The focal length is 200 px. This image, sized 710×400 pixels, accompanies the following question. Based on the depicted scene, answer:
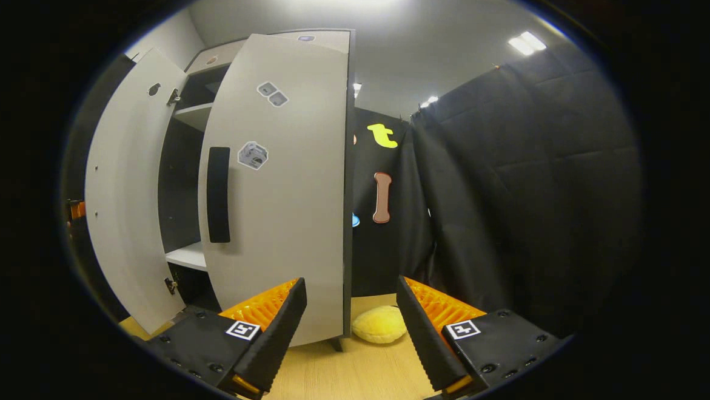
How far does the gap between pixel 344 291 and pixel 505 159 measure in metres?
0.877

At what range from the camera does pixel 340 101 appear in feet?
1.138

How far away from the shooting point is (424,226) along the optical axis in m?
1.133

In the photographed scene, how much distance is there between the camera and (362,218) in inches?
39.42

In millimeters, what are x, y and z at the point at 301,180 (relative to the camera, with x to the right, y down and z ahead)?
(-92, -37, 318)

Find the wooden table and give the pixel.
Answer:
[350, 376]

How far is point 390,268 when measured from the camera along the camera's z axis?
1.074m

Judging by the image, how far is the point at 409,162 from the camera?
1281 millimetres

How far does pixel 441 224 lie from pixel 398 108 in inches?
45.25

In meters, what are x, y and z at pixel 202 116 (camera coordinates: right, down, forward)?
(-0.449, -0.277, 0.382)

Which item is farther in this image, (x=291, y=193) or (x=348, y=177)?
(x=348, y=177)

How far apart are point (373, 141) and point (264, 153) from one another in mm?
990

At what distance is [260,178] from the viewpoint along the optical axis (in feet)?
0.934

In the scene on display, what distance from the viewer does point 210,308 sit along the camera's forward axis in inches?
15.05

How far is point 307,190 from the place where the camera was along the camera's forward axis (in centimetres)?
32.3

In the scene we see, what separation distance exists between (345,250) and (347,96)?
0.354 meters

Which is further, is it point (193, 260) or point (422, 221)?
point (422, 221)

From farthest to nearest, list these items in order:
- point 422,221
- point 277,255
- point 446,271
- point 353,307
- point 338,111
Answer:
point 422,221 → point 446,271 → point 353,307 → point 338,111 → point 277,255
